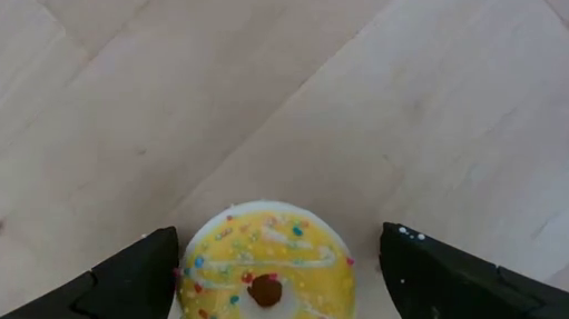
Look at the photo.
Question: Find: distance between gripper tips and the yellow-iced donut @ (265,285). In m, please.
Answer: 0.018

